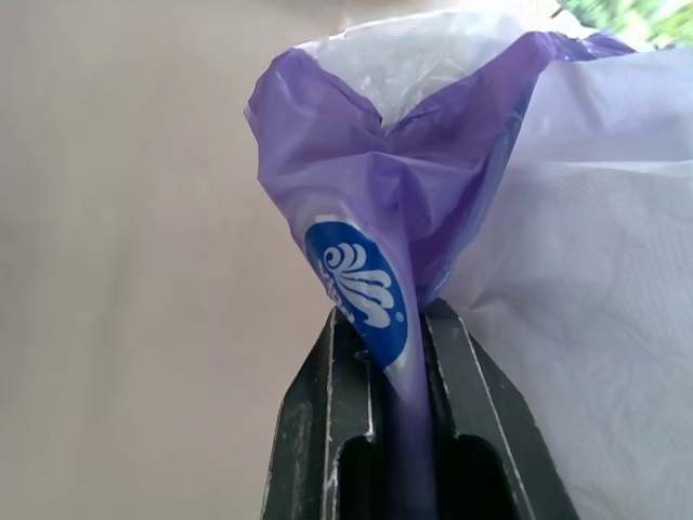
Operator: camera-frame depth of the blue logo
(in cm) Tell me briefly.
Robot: Its depth is about 6.3 cm.
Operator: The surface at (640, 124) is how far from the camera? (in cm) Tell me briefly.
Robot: Roughly 9.3 cm from the viewpoint.
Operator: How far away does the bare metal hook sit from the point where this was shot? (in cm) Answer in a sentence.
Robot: I can't tell, because I don't see any bare metal hook.
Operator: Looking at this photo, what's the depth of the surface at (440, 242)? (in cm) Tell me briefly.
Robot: It's roughly 7.9 cm from the lens.
